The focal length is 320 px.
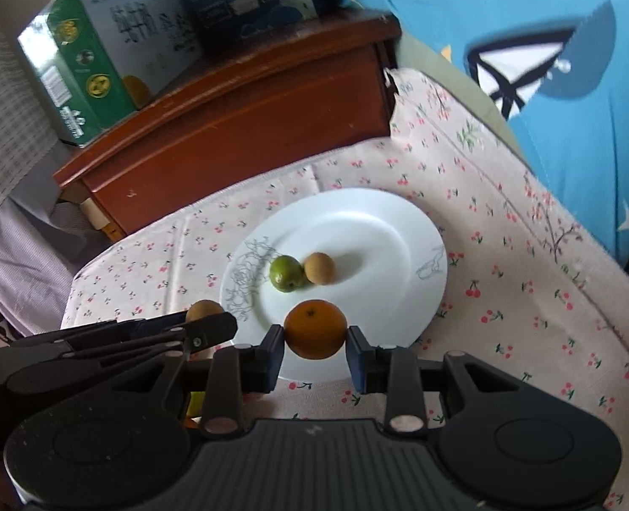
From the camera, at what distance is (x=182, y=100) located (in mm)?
301

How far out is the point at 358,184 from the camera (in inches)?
13.85

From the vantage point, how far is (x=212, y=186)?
16.20 inches

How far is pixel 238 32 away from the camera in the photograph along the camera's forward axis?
1.487 feet

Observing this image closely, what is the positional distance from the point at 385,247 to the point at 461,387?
0.712ft

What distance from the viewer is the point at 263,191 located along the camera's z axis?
1.308 ft

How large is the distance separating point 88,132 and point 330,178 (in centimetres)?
32.1

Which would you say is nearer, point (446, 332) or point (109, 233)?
point (446, 332)

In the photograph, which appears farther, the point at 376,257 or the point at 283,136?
the point at 283,136

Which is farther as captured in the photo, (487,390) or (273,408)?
(273,408)

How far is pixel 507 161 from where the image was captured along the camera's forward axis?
187 mm

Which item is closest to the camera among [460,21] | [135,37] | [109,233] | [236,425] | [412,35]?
[236,425]

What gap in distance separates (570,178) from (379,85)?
10.93 inches

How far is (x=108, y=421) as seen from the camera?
4.9 centimetres

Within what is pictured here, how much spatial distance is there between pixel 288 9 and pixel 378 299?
0.477 meters

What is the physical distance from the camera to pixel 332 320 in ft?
0.446

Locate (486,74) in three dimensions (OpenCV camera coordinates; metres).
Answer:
(0.120, -0.127, 0.169)

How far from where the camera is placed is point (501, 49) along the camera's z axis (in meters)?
0.142

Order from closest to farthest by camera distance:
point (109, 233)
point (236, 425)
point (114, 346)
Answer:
point (236, 425) < point (114, 346) < point (109, 233)

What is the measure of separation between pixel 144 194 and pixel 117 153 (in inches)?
3.00

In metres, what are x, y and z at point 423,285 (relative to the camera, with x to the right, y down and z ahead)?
(0.084, 0.023, 0.233)

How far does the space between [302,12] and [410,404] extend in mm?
550

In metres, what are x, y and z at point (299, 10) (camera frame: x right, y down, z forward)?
(-0.023, -0.401, 0.400)
